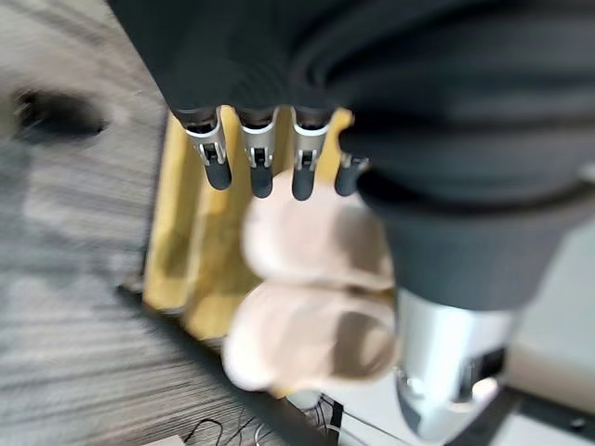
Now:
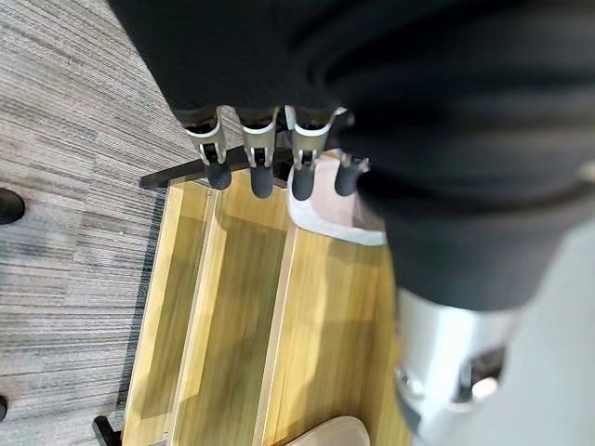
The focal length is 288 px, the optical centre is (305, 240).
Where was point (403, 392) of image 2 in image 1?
on the gripper
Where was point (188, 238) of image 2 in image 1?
hidden
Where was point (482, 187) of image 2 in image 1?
on the gripper
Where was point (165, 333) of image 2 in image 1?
[182, 190]
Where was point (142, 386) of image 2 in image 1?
[160, 242]
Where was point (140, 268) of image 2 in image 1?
[154, 136]
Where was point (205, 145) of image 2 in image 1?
on the gripper
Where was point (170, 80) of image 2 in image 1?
on the gripper
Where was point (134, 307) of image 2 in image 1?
[149, 176]
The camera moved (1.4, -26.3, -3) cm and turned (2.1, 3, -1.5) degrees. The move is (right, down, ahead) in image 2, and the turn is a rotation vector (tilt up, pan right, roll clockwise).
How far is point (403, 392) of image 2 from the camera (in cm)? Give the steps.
In image 1: it moves with the camera, so can't triangulate
Depth ≈ 9.0 cm
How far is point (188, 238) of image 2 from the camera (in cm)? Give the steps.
In image 1: hidden, so can't triangulate
Depth ≈ 58.7 cm
